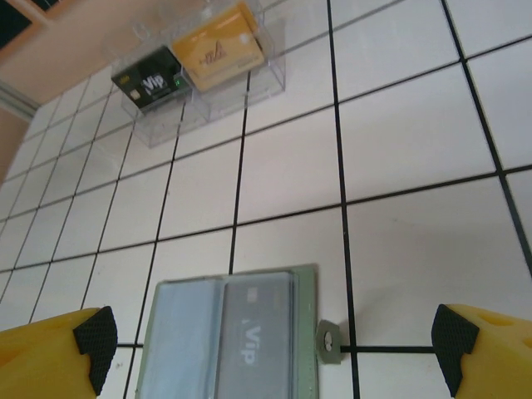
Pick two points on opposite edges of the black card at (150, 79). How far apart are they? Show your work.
Actual size: about 5.4 cm
Edge pixels: (139, 59), (163, 103)
Apparent size = sqrt((163 - 139)^2 + (103 - 59)^2) = 50 px
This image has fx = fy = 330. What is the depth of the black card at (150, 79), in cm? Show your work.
Depth = focal length * actual size / apparent size = 330 * 5.4 / 50 = 35.6 cm
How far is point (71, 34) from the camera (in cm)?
61.8
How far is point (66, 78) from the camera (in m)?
0.71
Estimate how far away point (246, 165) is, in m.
0.32
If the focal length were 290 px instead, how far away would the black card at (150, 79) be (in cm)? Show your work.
Depth = focal length * actual size / apparent size = 290 * 5.4 / 50 = 31.3 cm
